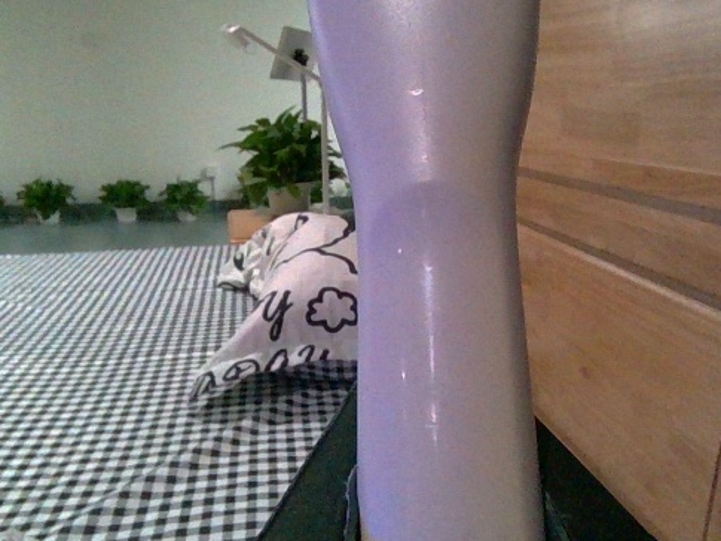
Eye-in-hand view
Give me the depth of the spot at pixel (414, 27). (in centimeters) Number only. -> 8.6
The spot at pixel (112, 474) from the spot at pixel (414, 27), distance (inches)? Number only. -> 26.4
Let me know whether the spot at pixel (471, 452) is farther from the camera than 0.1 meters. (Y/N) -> N.
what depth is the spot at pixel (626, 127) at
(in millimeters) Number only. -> 509
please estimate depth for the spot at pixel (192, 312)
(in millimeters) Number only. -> 1128
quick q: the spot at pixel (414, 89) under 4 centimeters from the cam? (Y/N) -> N.
